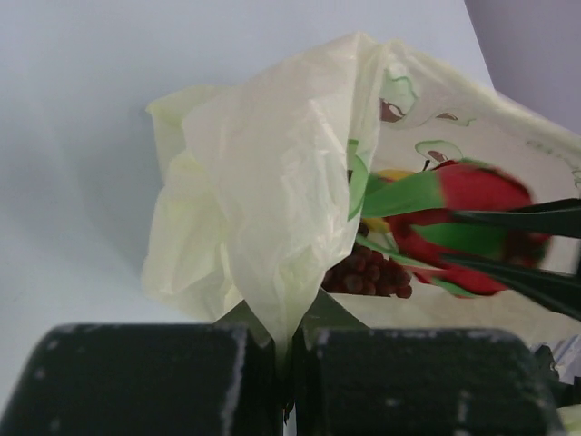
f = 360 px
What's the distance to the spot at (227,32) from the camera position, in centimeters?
About 38.3 centimeters.

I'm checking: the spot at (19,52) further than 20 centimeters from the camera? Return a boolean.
True

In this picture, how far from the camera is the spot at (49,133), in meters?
About 0.288 meters.

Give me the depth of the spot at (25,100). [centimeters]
It's 28.3 centimeters away.

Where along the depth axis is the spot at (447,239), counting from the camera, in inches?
Roughly 8.3 inches from the viewpoint.

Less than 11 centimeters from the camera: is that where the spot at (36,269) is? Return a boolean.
False

